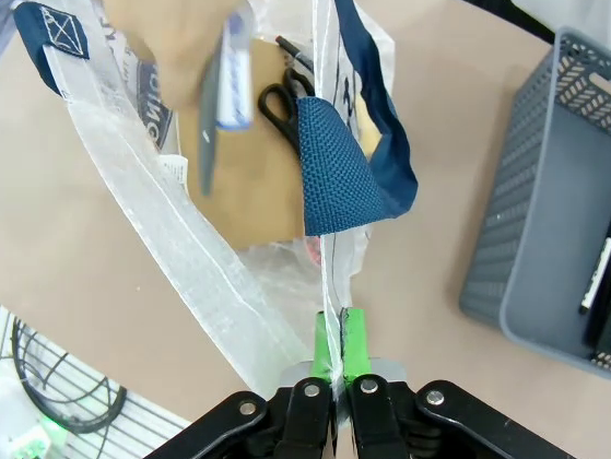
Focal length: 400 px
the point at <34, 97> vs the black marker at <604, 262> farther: The point at <34, 97>.
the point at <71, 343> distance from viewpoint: 40.9 cm.
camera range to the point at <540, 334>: 37.9 cm.
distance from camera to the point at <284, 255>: 38.8 cm.
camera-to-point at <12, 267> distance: 42.2 cm.
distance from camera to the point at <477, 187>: 40.0 cm.
